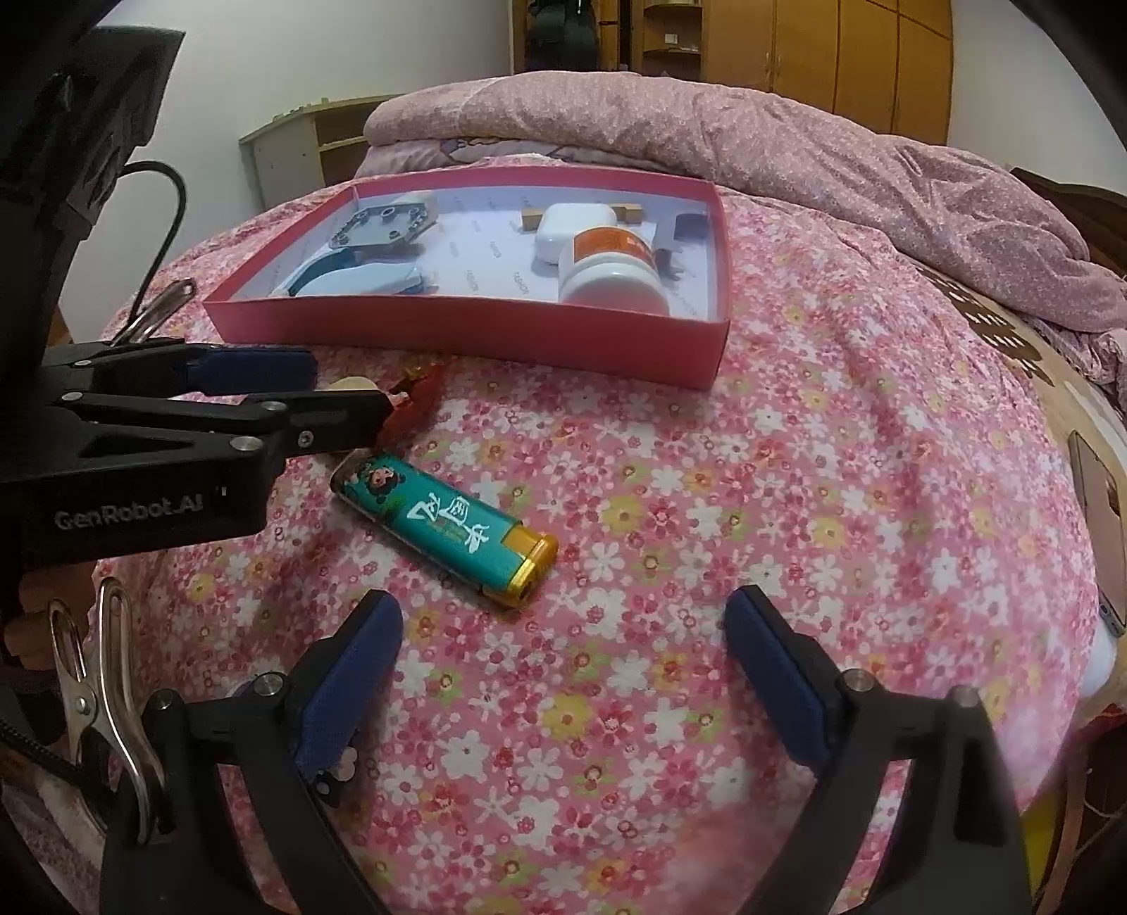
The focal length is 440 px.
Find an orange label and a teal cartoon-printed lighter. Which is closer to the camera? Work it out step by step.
Orange label: at (600, 239), depth ≈ 14.6 cm
Teal cartoon-printed lighter: at (487, 547), depth ≈ 11.5 cm
Depths: 11.5 < 14.6
Closer to the camera: teal cartoon-printed lighter
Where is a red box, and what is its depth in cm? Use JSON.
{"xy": [670, 350], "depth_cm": 14.3}
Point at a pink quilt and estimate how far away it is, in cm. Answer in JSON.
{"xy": [584, 754], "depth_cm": 9.3}
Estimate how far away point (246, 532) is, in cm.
7.3
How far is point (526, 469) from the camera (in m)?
0.140
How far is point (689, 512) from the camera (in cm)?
12.8
